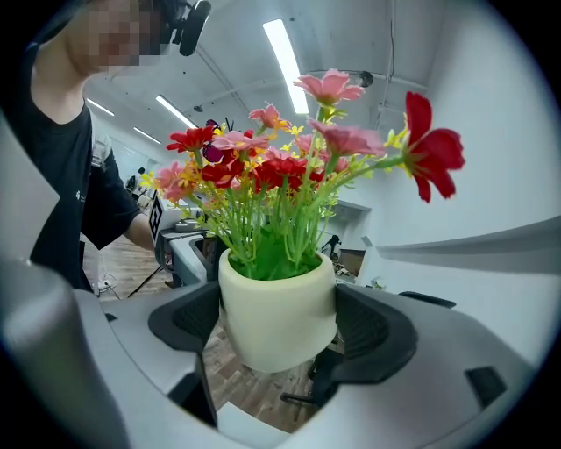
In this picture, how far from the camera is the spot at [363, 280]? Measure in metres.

1.865 metres or so.

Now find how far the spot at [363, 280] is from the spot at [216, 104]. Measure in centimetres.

432.2 centimetres

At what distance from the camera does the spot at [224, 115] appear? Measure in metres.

2.331 metres.

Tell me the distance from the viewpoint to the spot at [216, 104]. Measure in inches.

It's about 81.6 inches away.

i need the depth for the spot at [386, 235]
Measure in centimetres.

Maybe 161.5 centimetres.

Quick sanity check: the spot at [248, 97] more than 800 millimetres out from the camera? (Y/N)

Y

